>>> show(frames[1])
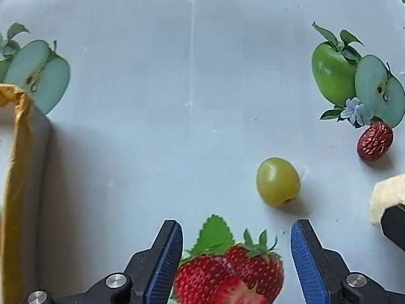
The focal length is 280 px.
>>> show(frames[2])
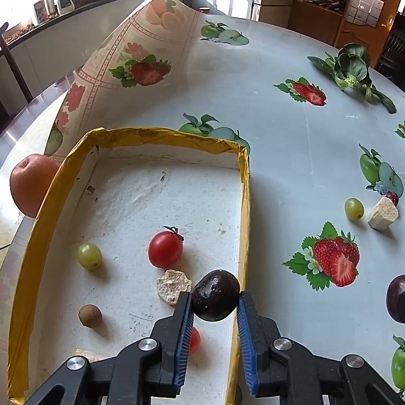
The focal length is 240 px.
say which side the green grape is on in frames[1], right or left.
right
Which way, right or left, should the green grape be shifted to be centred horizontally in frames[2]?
right
